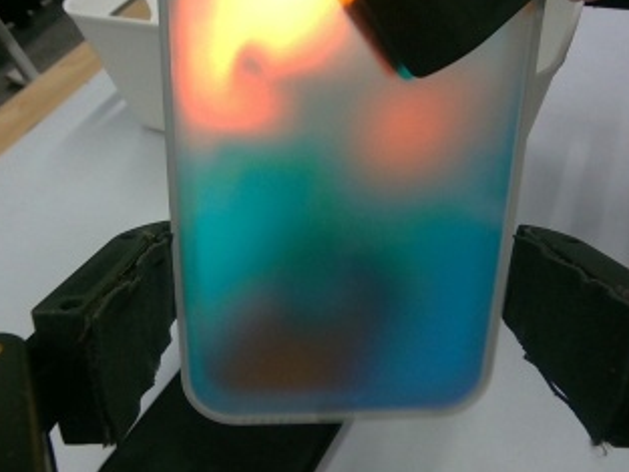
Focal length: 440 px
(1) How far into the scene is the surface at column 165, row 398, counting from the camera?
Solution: Close to 7.7 in.
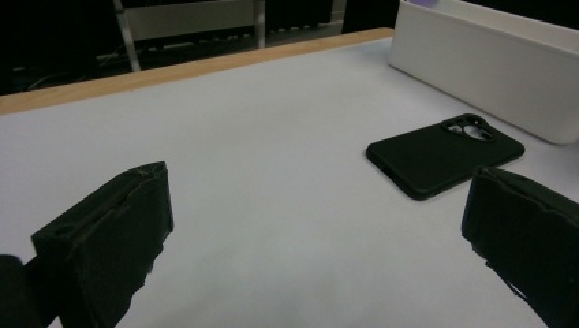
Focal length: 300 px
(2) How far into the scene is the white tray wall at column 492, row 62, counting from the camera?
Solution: Close to 13.7 in.
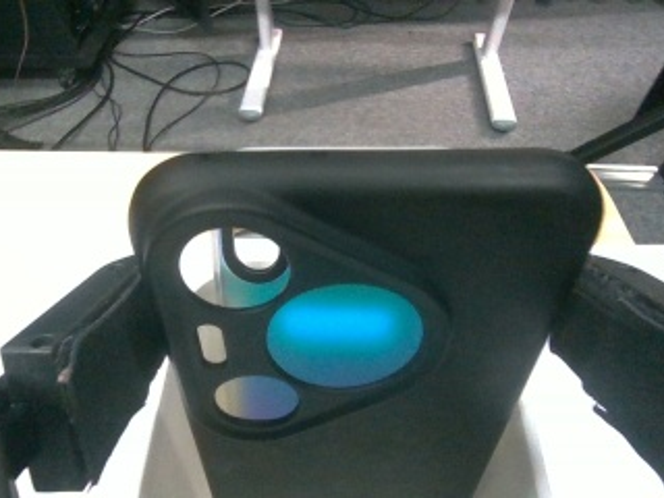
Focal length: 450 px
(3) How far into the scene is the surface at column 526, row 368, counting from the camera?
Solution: Close to 3.5 in.
